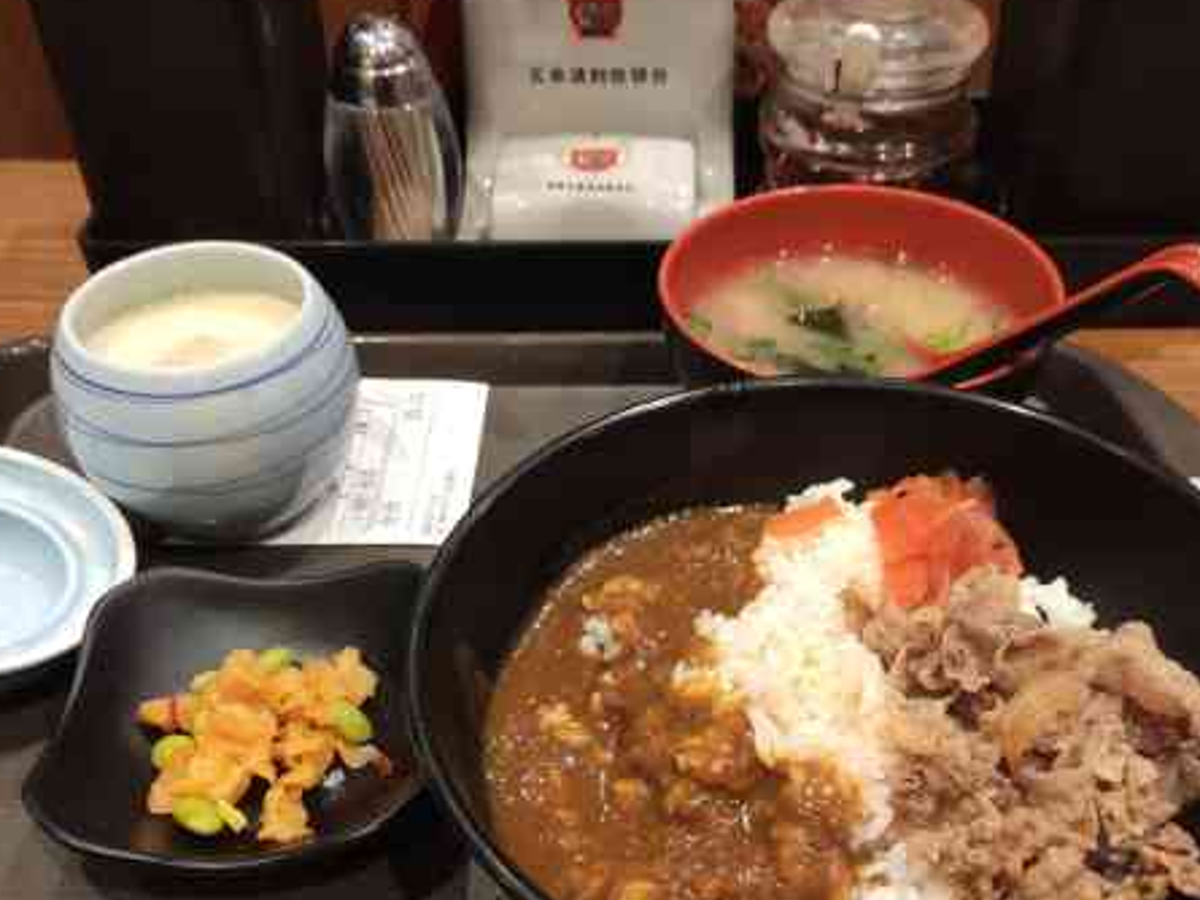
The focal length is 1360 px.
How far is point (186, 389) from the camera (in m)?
0.385
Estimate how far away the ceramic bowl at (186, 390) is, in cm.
41.9
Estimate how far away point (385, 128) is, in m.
0.477
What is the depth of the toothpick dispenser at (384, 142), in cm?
50.2
